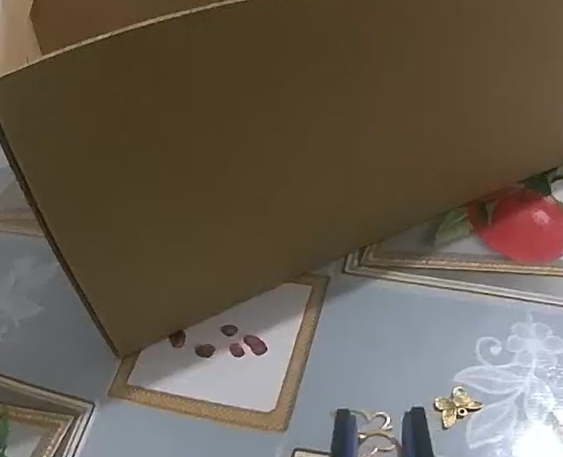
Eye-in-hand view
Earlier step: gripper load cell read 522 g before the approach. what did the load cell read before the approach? It read 522 g.
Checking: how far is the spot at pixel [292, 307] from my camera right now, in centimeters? 17.7 centimetres
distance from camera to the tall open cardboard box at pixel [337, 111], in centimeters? 14.4 centimetres
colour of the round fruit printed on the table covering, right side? red
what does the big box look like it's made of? It looks like it's made of cardboard.
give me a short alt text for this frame A brown box sits on a patterned tabletop, with a small gold butterfly near the gripper tips.
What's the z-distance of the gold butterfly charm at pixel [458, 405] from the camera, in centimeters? 14.2 centimetres
